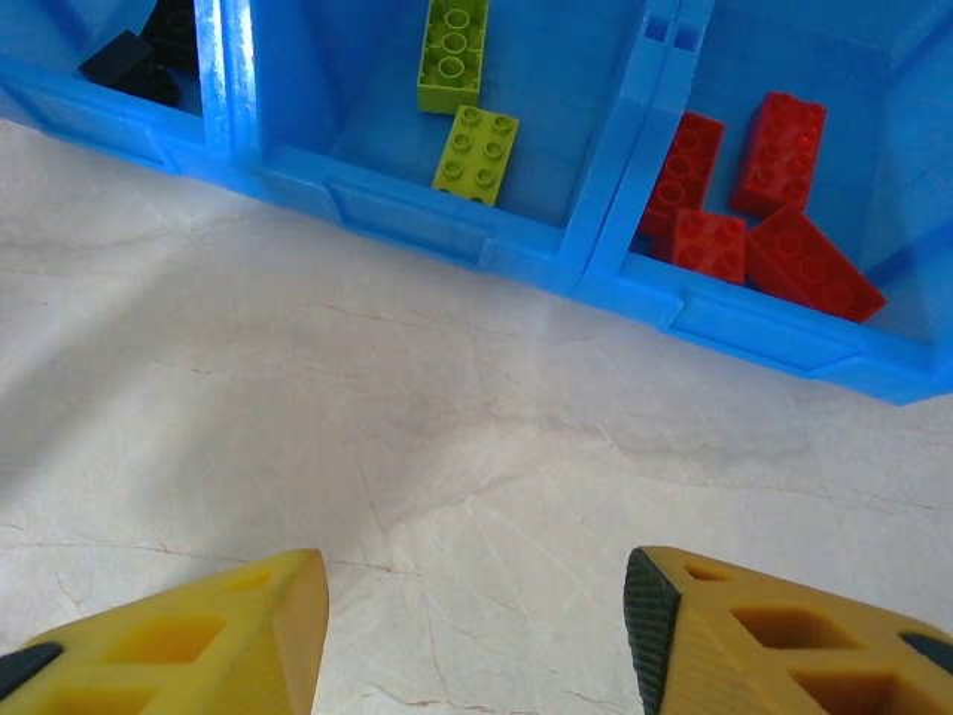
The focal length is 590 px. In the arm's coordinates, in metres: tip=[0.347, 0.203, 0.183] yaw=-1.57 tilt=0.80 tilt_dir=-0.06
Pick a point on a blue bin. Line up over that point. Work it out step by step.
Blue bin: at (395, 209)
Spot straight below the gripper: (453, 571)
Error right in the picture ≈ -0.026 m
Error up in the picture ≈ 0.140 m
Picture right, in the arm's axes = (cos(yaw), sin(yaw)) = (cos(-1.57), sin(-1.57)) = (0.001, -1.000)
Picture up, in the arm's axes = (-sin(yaw), cos(yaw)) = (1.000, 0.001)
Move = error right × picture right + error up × picture up = -0.026 × (0.001, -1.000) + 0.140 × (1.000, 0.001) = (0.140, 0.026) m
Target = tip + move = (0.347, 0.203) + (0.140, 0.026) = (0.487, 0.229) m
Length of the move = √(0.140² + 0.026²) = 0.142 m
Lined up to begin with (within 0.02 m)? 0.142 ≥ 0.02, so no
